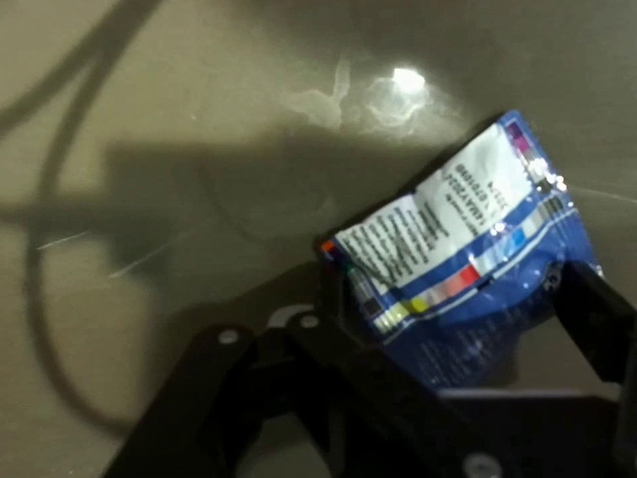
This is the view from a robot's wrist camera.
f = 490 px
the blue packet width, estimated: 7.7 centimetres
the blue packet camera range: 15.6 centimetres
